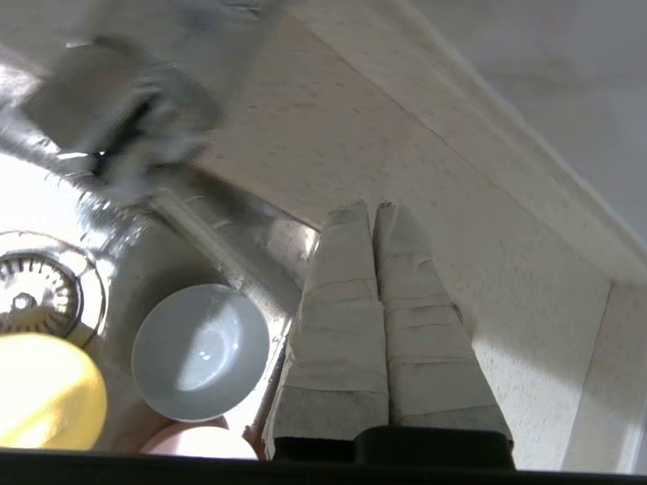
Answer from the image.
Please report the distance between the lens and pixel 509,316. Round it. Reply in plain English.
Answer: Looks like 0.31 meters.
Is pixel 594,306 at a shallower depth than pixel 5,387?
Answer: no
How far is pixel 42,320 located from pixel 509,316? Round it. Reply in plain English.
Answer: My estimate is 0.35 meters.
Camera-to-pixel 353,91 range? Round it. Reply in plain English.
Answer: Approximately 0.23 meters.
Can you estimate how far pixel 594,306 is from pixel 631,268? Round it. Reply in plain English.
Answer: The distance is about 0.04 meters.
